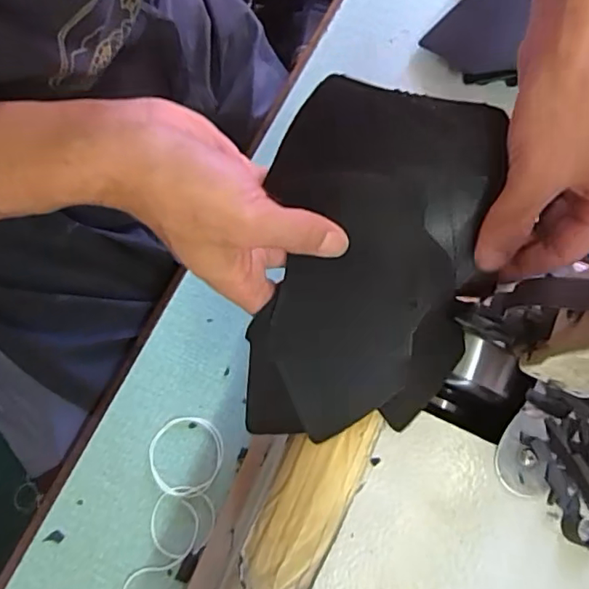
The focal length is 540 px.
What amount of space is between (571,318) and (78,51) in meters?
0.285

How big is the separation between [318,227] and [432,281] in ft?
0.232

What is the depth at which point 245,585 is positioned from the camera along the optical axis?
0.932ft

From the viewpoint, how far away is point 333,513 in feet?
0.930

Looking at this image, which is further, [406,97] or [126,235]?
[126,235]

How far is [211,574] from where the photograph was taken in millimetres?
406

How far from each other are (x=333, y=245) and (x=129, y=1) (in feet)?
0.651

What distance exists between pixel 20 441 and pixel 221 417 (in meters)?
0.194

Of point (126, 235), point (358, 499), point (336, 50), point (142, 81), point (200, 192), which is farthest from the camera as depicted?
point (336, 50)

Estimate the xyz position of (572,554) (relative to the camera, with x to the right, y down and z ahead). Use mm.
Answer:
(149, 139, 290)

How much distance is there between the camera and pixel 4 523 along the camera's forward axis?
4.105 ft

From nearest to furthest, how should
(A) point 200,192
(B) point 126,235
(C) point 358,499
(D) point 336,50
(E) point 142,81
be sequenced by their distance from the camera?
(A) point 200,192 < (C) point 358,499 < (E) point 142,81 < (B) point 126,235 < (D) point 336,50

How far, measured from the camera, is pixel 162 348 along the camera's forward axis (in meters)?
0.440

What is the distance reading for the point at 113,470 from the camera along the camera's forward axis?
1.380 ft

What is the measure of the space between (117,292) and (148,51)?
7.79 inches

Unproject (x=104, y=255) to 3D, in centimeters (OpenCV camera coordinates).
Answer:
(-15.6, -3.2, 44.5)

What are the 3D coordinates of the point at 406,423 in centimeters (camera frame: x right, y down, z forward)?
(6.0, 6.9, 29.2)

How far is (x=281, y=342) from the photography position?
0.292m

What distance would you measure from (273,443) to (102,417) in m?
0.139

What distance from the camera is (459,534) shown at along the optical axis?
11.37 inches

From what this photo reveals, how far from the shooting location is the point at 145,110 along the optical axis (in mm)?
254

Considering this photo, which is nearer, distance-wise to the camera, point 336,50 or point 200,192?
point 200,192

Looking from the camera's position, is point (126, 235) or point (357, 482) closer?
point (357, 482)
